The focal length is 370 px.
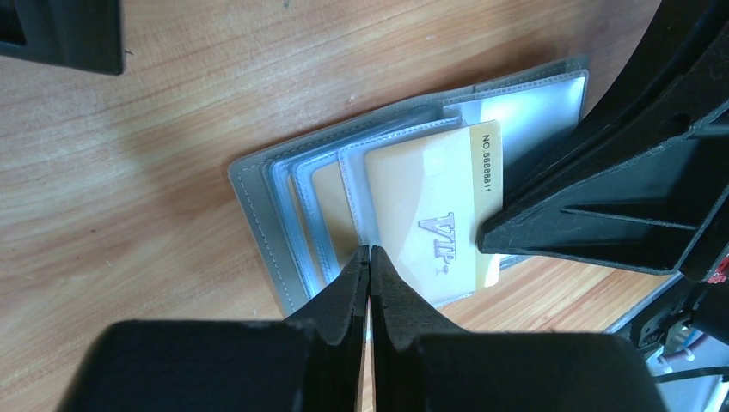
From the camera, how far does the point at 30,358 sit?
0.120 metres

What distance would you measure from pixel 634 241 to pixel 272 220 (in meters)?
0.154

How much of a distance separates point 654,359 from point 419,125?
42.3 cm

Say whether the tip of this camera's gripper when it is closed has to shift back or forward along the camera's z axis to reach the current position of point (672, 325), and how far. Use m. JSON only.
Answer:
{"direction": "forward", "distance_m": 0.213}

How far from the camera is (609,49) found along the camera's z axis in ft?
0.643

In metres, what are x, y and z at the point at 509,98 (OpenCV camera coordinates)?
(0.054, -0.043, 0.144)

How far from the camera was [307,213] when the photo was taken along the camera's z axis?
0.453 ft

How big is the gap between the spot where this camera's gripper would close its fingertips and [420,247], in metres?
0.023

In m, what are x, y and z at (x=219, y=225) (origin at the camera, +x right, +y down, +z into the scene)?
(-0.054, 0.006, 0.133)

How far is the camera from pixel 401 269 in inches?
6.25

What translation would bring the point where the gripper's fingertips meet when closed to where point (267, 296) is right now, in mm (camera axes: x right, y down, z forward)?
(-41, 19, 4)

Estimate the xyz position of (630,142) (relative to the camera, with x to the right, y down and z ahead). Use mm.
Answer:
(93, -24, 132)

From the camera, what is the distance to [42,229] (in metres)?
0.109

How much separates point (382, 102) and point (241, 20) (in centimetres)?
5.7

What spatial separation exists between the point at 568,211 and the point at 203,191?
0.455ft

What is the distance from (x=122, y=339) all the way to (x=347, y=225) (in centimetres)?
11.3

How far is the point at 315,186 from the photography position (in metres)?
0.134

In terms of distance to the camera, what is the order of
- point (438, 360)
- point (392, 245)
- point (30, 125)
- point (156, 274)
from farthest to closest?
point (392, 245) > point (156, 274) > point (30, 125) > point (438, 360)

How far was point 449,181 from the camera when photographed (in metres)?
0.145

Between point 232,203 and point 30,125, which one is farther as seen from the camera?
point 232,203

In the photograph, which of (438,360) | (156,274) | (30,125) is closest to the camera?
(438,360)

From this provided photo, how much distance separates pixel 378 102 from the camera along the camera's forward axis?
0.144 m

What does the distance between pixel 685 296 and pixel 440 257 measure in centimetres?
34.9

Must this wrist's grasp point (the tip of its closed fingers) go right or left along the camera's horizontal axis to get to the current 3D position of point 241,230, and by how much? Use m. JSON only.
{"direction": "left", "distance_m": 0.047}

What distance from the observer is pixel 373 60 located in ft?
0.451

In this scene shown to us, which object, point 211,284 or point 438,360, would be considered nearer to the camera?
point 438,360
